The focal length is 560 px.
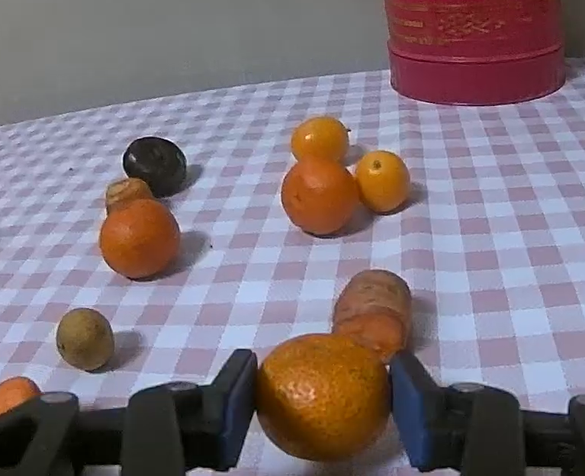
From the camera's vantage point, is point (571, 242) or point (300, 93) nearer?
point (571, 242)

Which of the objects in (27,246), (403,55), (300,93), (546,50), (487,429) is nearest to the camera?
(487,429)

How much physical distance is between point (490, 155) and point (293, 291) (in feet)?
0.523

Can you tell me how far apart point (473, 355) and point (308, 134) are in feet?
0.600

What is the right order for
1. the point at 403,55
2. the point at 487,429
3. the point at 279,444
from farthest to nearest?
1. the point at 403,55
2. the point at 279,444
3. the point at 487,429

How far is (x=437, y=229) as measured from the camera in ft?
0.875

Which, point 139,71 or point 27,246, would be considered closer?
point 27,246

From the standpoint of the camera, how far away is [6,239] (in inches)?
13.55

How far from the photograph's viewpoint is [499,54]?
378mm

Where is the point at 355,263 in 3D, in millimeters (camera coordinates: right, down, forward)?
(28, 12, 257)

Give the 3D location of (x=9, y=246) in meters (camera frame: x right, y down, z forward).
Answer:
(-0.181, 0.006, 0.332)

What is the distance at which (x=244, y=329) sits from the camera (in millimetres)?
230

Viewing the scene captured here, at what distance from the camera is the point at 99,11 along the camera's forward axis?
0.556 m

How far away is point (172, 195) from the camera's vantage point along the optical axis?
35.3 centimetres

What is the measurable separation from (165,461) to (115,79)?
589 mm

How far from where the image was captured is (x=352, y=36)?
52.7cm

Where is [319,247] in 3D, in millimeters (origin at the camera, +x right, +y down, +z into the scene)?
(13, 5, 273)

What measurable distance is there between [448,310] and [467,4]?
0.252 meters

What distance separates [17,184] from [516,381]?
1.312 feet

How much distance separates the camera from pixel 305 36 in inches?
21.09

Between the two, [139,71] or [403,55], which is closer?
[403,55]

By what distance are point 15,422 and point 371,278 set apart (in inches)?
5.53

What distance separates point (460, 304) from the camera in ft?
0.717
